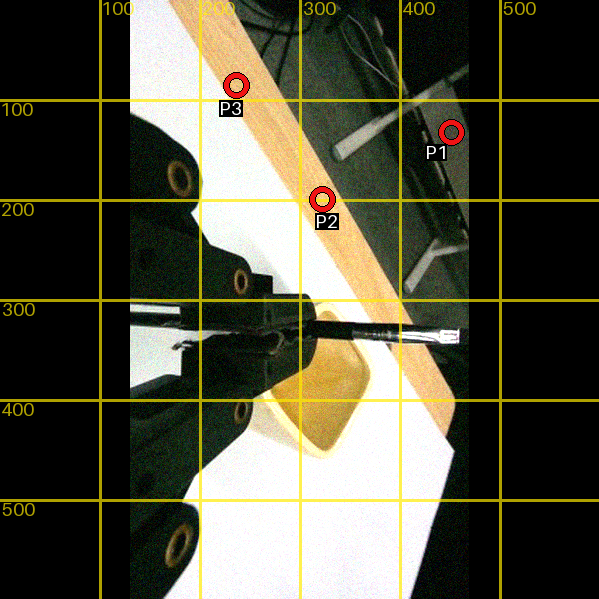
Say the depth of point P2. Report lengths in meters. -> Around 0.406 metres.
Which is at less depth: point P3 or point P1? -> Point P3.
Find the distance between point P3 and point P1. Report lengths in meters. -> Around 1.392 metres.
